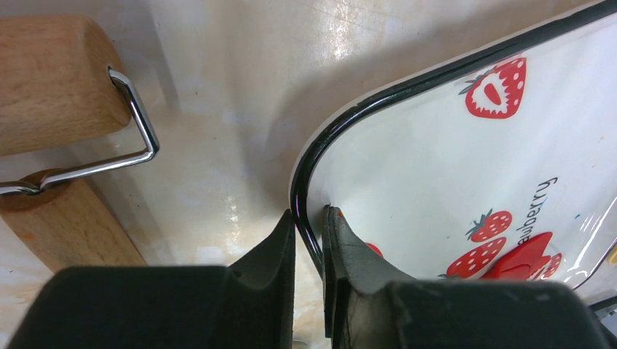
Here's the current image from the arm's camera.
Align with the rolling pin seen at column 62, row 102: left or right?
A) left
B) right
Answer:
A
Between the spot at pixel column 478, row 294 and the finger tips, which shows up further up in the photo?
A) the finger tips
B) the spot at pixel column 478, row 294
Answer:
A
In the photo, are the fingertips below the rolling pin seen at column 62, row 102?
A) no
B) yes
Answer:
B
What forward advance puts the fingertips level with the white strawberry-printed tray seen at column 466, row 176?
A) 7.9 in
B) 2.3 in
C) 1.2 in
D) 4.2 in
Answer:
C
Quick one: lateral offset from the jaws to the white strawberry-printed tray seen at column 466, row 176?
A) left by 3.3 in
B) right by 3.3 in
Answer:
B
